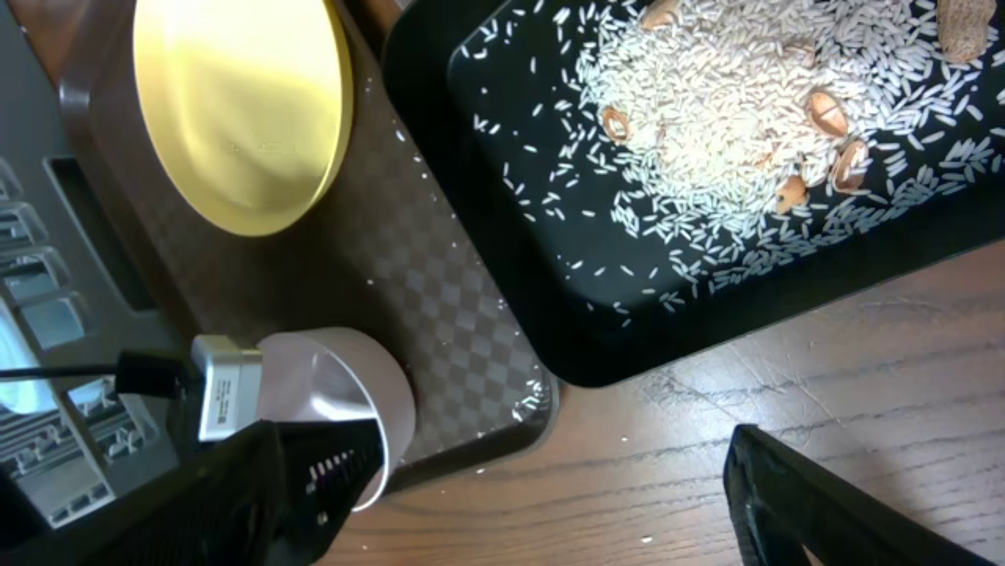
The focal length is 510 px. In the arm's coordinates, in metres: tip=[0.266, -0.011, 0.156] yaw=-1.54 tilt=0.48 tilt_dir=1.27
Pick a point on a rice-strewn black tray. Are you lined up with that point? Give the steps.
Rice-strewn black tray: pixel (594, 351)
Spot straight below the gripper: (656, 269)
Gap right in the picture: about -0.024 m
Gap up in the picture: about -0.042 m
Picture right, in the arm's axes = (cos(yaw), sin(yaw)) = (cos(-1.54), sin(-1.54)) = (0.031, -1.000)
Picture up, in the arm's axes = (-sin(yaw), cos(yaw)) = (1.000, 0.031)
Move = gap right * picture right + gap up * picture up = -0.024 * (0.031, -1.000) + (-0.042) * (1.000, 0.031) = (-0.043, 0.023) m
Target = tip + move = (0.266, -0.011) + (-0.043, 0.023) = (0.223, 0.012) m
Length of the move = sqrt((-0.043)^2 + 0.023^2) = 0.049 m
Lined up (within 0.02 m)? 0.049 >= 0.02, so no
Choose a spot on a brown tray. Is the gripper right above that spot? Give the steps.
Brown tray: pixel (371, 268)
Spot straight below the gripper: (656, 269)
Gap right in the picture: about -0.171 m
Gap up in the picture: about -0.020 m
Picture right, in the arm's axes = (cos(yaw), sin(yaw)) = (cos(-1.54), sin(-1.54)) = (0.031, -1.000)
Picture up, in the arm's axes = (-sin(yaw), cos(yaw)) = (1.000, 0.031)
Move = gap right * picture right + gap up * picture up = -0.171 * (0.031, -1.000) + (-0.020) * (1.000, 0.031) = (-0.025, 0.170) m
Target = tip + move = (0.266, -0.011) + (-0.025, 0.170) = (0.241, 0.159) m
Length of the move = sqrt((-0.025)^2 + 0.170^2) = 0.172 m
Lined up (within 0.02 m)? 0.172 >= 0.02, so no
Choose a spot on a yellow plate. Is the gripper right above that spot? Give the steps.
Yellow plate: pixel (239, 60)
Spot straight below the gripper: (656, 269)
Gap right in the picture: about -0.263 m
Gap up in the picture: about 0.105 m
Picture right, in the arm's axes = (cos(yaw), sin(yaw)) = (cos(-1.54), sin(-1.54)) = (0.031, -1.000)
Picture up, in the arm's axes = (-sin(yaw), cos(yaw)) = (1.000, 0.031)
Move = gap right * picture right + gap up * picture up = -0.263 * (0.031, -1.000) + 0.105 * (1.000, 0.031) = (0.097, 0.266) m
Target = tip + move = (0.266, -0.011) + (0.097, 0.266) = (0.363, 0.255) m
Length of the move = sqrt(0.097^2 + 0.266^2) = 0.283 m
Lined up (within 0.02 m)? 0.283 >= 0.02, so no
